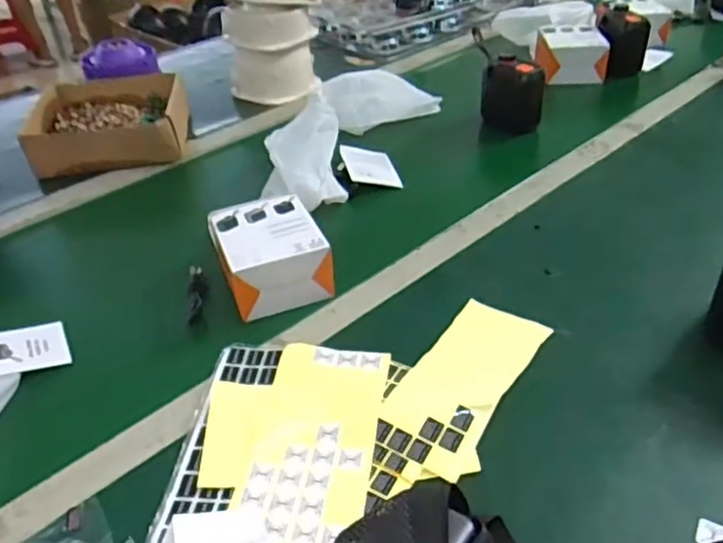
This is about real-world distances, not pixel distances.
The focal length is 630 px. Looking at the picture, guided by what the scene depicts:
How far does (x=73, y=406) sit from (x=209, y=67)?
2.736 ft

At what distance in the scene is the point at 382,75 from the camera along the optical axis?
1.000m

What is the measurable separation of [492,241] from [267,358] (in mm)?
295

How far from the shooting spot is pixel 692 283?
632mm

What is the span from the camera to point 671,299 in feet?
2.030

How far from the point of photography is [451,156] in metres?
1.205

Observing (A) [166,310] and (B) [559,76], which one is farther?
(B) [559,76]

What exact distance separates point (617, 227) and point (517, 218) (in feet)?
0.364

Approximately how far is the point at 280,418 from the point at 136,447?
11.7 centimetres

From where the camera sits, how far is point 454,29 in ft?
4.369

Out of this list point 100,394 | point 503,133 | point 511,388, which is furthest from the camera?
point 503,133

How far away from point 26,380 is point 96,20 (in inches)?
69.41

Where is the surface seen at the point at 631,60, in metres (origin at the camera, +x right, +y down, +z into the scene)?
(0.456, -0.357, 1.072)

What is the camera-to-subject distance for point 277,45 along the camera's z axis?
994 millimetres

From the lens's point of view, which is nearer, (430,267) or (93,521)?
(93,521)

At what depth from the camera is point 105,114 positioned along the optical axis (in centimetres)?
96.0

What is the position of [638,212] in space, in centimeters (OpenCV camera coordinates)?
(32.0, -6.8, 73.3)

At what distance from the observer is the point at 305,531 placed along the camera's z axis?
0.435 metres

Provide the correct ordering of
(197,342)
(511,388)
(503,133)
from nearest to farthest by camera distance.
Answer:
(511,388), (197,342), (503,133)

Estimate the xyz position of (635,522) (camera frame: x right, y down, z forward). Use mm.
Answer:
(187, 171, 432)

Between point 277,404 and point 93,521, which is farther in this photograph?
point 277,404

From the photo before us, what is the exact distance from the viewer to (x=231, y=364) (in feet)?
1.846

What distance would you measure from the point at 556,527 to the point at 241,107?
2.865ft
